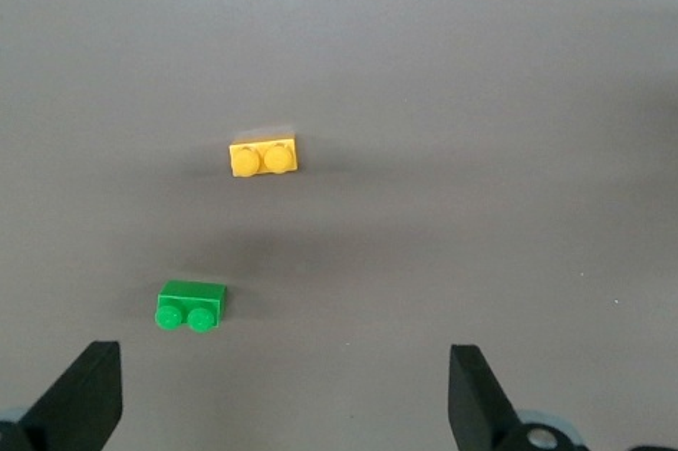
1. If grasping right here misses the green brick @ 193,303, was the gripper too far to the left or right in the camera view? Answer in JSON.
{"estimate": "right"}
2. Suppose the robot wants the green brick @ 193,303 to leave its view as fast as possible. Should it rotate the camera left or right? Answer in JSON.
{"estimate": "right"}
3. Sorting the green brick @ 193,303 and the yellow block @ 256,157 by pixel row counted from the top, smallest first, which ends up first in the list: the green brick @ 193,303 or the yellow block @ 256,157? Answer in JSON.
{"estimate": "the yellow block"}
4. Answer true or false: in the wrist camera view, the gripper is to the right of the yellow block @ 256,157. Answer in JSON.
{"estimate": "true"}
